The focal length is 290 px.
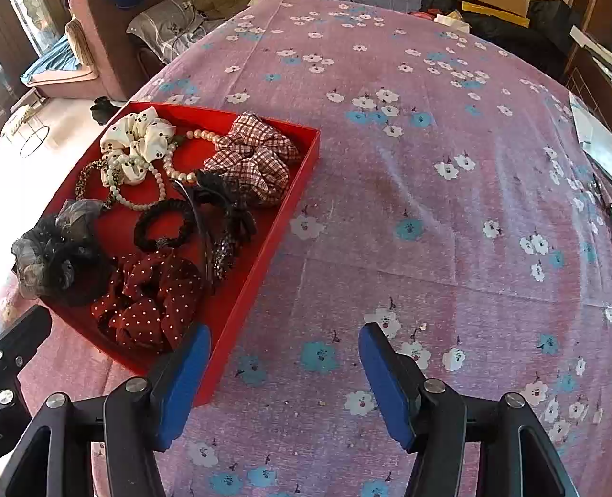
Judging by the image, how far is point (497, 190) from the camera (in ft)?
0.871

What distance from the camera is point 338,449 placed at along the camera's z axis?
0.550 ft

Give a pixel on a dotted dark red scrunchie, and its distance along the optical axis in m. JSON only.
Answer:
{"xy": [150, 297], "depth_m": 0.183}

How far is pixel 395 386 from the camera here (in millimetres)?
79

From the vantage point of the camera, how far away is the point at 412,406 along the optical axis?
0.230 ft

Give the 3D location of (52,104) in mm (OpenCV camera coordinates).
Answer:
(-2262, -1336, 1665)

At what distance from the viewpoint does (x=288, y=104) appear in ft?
1.018

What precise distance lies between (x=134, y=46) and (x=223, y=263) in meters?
1.837

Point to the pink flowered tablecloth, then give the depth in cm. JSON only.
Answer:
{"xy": [432, 188], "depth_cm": 26.3}

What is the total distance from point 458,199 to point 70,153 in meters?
2.057

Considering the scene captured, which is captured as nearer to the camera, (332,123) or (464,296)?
(464,296)

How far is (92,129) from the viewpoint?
1.432 meters

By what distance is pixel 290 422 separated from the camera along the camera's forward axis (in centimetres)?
17.6

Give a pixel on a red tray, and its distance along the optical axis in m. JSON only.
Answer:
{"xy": [260, 255], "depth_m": 0.193}

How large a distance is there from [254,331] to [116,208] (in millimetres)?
180

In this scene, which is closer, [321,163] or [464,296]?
[464,296]

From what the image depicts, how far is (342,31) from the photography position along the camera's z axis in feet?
1.347

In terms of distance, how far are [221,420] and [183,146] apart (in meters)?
0.259

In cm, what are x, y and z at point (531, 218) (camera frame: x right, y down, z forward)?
(25.0, -3.3, 25.2)

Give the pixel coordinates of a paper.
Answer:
[599, 144]

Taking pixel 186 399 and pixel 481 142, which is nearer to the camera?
pixel 186 399
